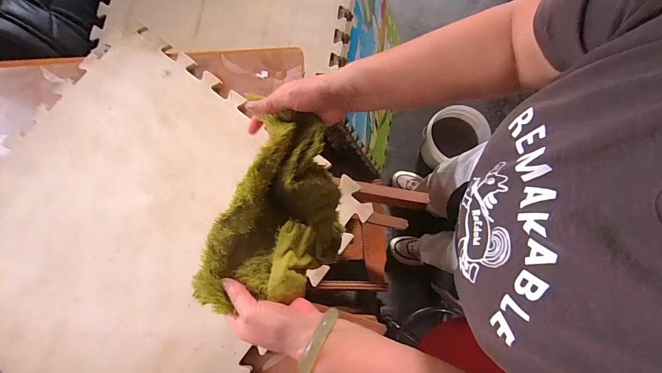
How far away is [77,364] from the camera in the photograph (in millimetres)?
506

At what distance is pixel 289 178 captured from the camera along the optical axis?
38.3cm

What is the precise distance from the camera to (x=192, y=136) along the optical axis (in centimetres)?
57.4

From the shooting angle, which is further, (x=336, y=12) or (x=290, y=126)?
(x=336, y=12)

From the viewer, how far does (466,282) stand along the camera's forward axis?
0.297m

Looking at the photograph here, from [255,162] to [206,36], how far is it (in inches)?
21.27

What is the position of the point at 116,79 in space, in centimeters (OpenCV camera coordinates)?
(-38.7, -19.3, 59.0)

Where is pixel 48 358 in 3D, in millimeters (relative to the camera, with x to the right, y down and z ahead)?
(-440, 267, 509)

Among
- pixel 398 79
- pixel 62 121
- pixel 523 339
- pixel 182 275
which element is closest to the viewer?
pixel 523 339

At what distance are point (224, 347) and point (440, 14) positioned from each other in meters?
1.507

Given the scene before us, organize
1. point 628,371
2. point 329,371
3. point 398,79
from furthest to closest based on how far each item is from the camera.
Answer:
point 398,79
point 329,371
point 628,371

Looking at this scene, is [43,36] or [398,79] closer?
[398,79]

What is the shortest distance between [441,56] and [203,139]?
0.411 meters

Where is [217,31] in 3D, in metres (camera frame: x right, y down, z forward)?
(-0.264, -0.361, 0.760)

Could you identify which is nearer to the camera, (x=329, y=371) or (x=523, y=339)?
(x=523, y=339)

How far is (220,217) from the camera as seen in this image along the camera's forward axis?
0.375 m

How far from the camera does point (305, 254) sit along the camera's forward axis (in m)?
0.397

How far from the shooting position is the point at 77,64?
0.614 metres

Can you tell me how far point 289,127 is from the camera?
1.285 feet

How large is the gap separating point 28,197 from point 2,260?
0.348 feet

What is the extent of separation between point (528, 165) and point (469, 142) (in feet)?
3.082

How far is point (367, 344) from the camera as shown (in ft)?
1.086

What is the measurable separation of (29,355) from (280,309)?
1.526 ft
